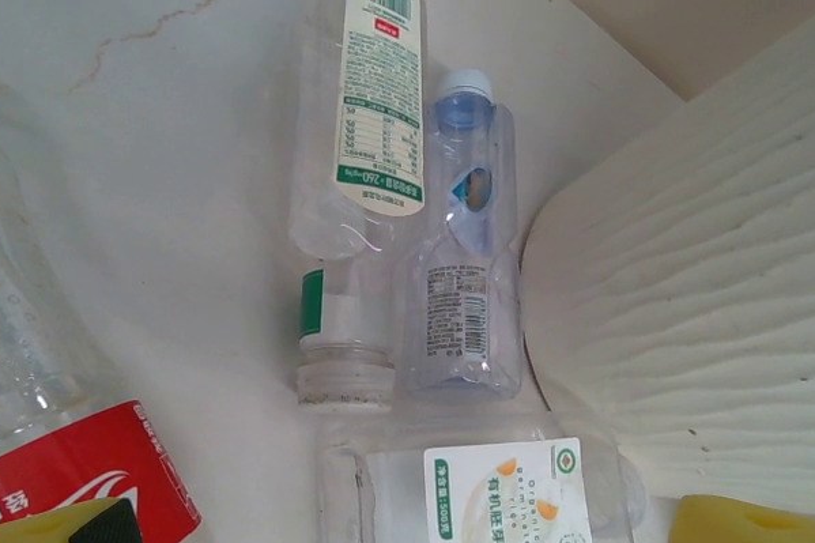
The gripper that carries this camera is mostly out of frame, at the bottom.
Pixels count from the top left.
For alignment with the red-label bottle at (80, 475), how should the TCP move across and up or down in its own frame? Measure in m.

left by 0.085 m, down by 0.026 m

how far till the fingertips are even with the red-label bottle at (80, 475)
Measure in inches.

1.6 in

